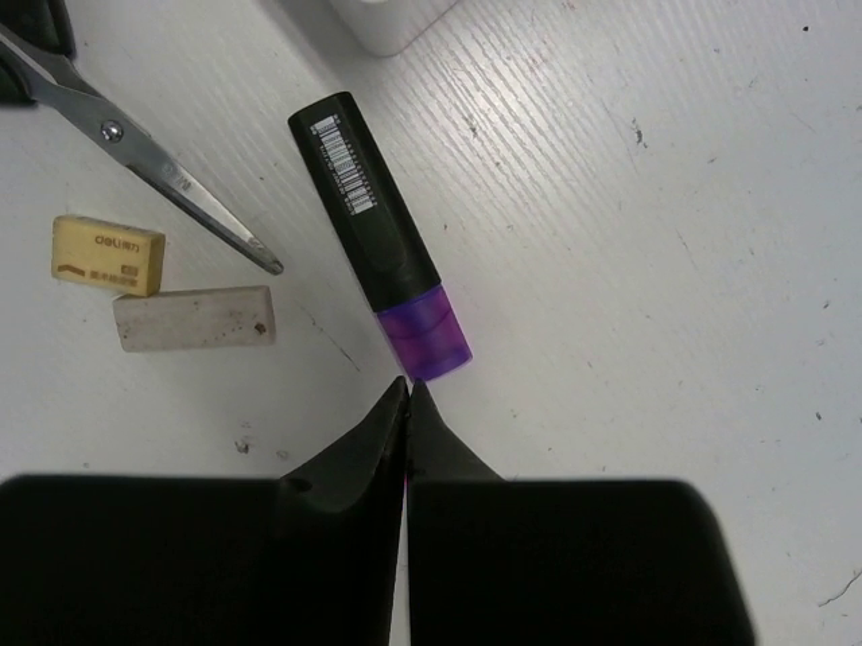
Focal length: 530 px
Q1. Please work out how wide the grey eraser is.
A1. 21 millimeters

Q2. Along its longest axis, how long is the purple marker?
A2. 103 millimeters

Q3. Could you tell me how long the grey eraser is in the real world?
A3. 56 millimeters

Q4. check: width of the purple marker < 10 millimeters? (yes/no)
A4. no

